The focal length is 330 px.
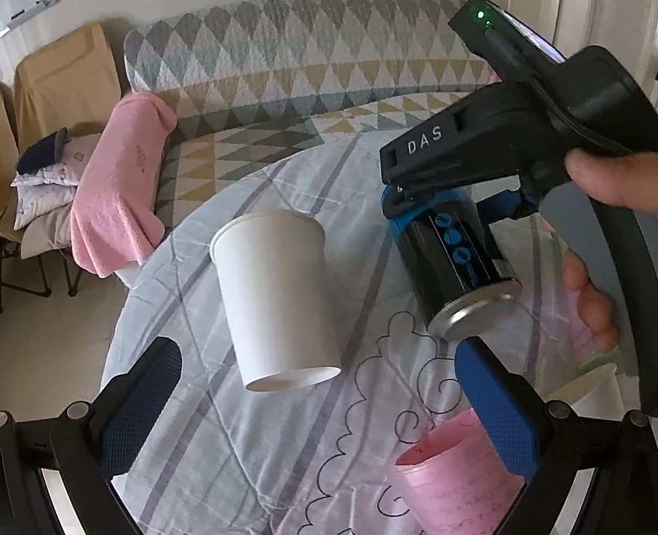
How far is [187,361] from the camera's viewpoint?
193mm

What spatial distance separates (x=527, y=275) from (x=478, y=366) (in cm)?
17.4

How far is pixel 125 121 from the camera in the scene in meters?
0.728

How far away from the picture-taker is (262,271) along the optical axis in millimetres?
166

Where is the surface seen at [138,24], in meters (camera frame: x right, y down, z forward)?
(-0.697, -0.881, 0.817)

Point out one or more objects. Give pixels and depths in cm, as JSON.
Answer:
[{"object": "patterned sofa", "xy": [302, 68], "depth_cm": 99.2}, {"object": "pink cup", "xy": [463, 498], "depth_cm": 10.4}, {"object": "white paper cup", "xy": [278, 304], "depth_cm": 16.0}, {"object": "striped grey cloth", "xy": [270, 455], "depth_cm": 16.1}]

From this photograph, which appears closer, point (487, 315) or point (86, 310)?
point (487, 315)

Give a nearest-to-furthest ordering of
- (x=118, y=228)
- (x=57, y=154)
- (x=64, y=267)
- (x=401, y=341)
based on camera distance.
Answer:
1. (x=401, y=341)
2. (x=118, y=228)
3. (x=57, y=154)
4. (x=64, y=267)

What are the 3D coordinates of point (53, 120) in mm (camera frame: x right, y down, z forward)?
(-1070, -551, 853)

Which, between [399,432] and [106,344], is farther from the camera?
[106,344]

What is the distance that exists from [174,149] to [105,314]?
653 millimetres

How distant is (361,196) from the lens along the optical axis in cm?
28.4

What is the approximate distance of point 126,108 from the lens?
0.786 meters

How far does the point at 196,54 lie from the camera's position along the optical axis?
2.818 feet

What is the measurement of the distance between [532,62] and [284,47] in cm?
109.5

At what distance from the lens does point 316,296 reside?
0.171 meters

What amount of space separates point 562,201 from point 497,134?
0.041m

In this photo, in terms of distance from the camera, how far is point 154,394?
0.279ft
